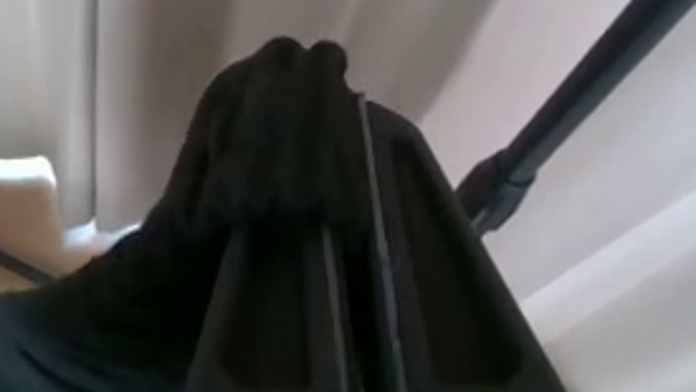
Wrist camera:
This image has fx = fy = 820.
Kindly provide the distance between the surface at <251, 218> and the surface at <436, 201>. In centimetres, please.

Approximately 2.5 cm.

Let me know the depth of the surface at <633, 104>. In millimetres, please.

718 mm from the camera.

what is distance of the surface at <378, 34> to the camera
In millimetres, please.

About 748 mm.

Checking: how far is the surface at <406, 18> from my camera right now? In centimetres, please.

About 71.0 cm.

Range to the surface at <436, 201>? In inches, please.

About 4.3 in from the camera.

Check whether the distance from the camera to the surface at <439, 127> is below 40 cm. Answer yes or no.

no

